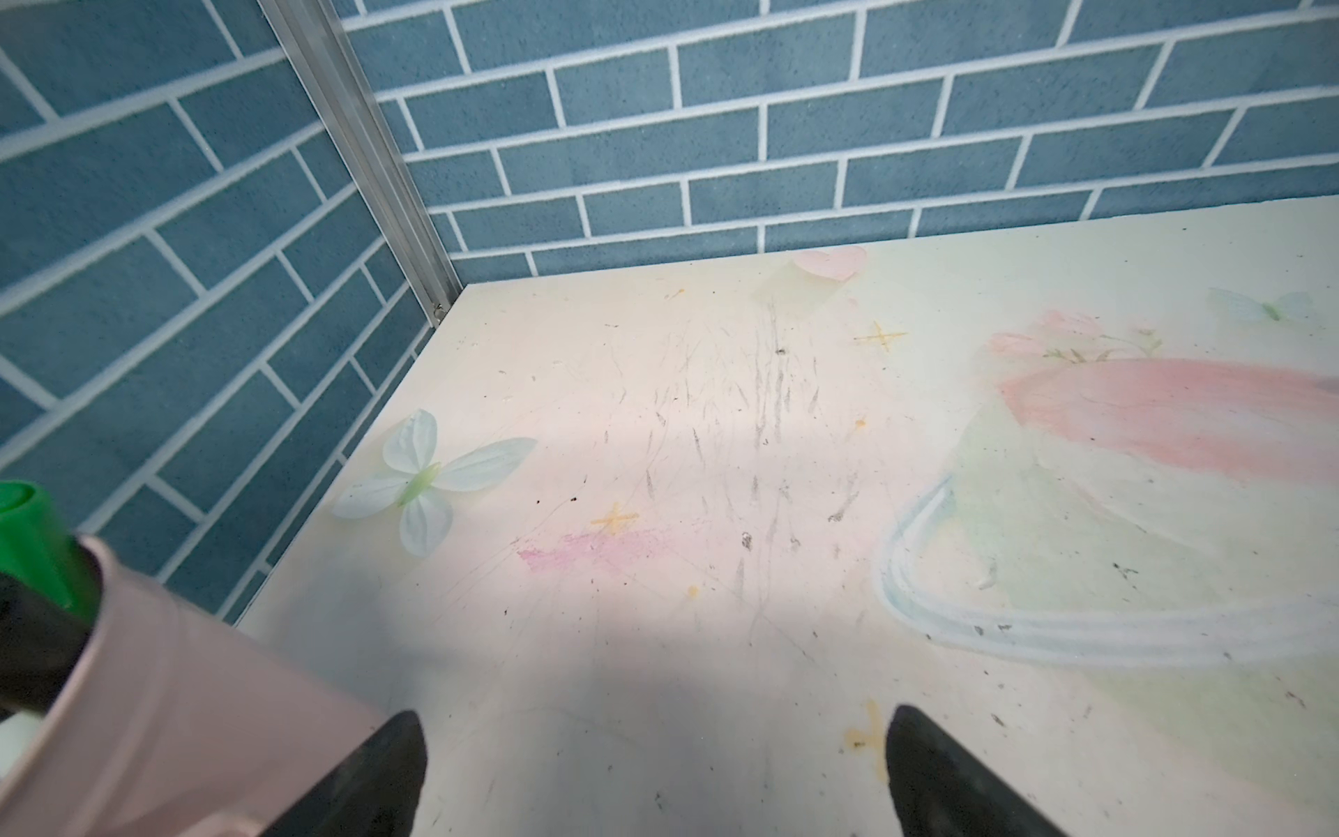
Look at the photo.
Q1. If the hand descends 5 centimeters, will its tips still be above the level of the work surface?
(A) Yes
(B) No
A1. A

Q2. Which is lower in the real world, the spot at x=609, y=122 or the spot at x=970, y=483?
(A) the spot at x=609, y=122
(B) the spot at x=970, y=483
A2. B

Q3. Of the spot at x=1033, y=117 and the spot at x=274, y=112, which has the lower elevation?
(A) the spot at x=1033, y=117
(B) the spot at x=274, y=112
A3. A

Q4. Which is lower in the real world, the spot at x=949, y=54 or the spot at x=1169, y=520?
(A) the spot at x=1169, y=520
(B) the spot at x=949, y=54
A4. A

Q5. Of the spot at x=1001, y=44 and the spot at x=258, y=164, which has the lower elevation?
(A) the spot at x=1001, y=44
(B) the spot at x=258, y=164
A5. A

